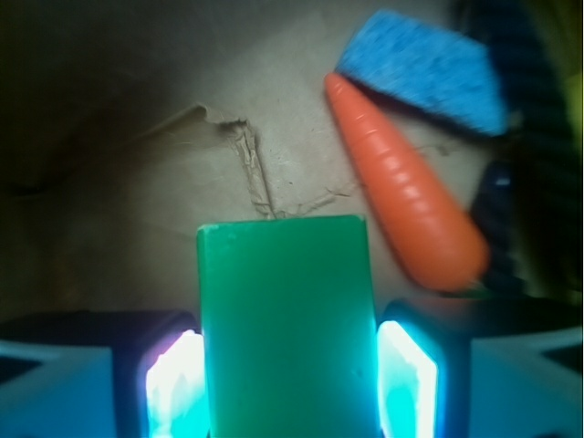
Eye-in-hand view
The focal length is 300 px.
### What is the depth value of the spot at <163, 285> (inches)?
The camera is 5 in from the spot at <163, 285>.

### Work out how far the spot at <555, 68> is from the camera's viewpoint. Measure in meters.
0.08 m from the camera.

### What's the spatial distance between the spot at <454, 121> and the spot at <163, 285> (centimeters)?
Roughly 14 cm in a straight line.

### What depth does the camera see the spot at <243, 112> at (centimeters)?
Approximately 13 cm.

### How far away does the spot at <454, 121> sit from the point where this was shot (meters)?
Its depth is about 0.11 m.

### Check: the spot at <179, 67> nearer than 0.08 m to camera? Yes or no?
no

